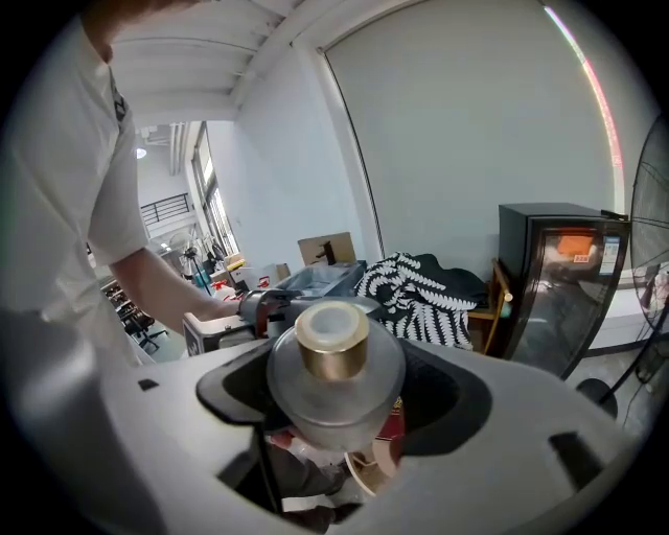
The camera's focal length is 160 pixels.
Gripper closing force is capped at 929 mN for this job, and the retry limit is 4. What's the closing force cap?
929 mN

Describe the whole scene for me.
A fisheye view over a grey gripper body, with a frosted round container with a gold band close to the lens. A person in a white short-sleeved shirt stands on the left with an arm reaching toward the gripper. Behind are a patterned black and white cloth, a dark glass-fronted cabinet, a fan and a large pale grey panel on the wall.

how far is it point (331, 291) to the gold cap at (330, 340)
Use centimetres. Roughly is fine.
74 centimeters

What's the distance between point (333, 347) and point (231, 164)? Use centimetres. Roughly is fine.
275 centimeters

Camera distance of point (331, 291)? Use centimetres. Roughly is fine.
81 centimeters

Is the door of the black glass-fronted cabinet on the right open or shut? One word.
Shut

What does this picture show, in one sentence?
A wide-angle gripper camera view of a workshop-like room, with a person in a white top on the left and a frosted, gold-banded container in front.

